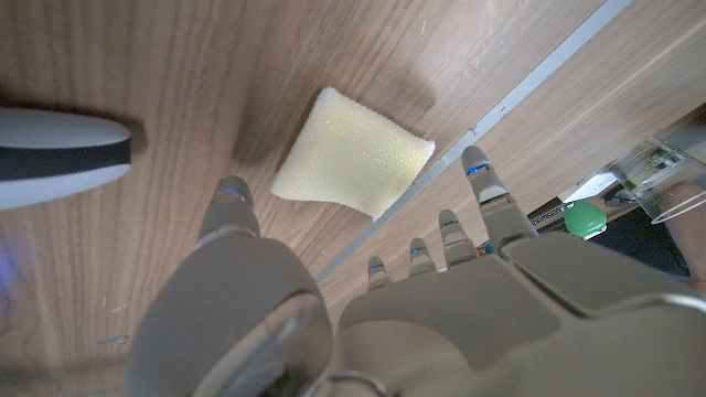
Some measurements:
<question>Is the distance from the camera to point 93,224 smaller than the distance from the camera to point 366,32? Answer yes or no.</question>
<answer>no</answer>
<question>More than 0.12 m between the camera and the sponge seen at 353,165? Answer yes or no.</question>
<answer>yes</answer>
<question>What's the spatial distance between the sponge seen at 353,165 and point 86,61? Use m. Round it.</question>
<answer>about 0.13 m</answer>
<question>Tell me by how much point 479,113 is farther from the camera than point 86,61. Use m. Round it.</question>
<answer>about 0.09 m</answer>
